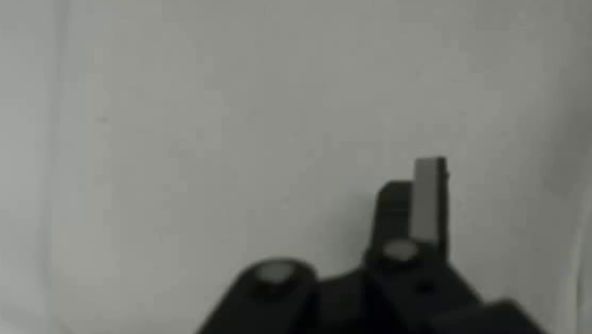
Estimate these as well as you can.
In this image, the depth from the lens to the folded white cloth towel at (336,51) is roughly 19.5 centimetres.
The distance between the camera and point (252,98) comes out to 19.7 centimetres.
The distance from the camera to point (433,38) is 19.4 centimetres.
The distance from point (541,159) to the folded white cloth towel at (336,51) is 6.1 centimetres.
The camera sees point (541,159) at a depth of 19.9 centimetres.
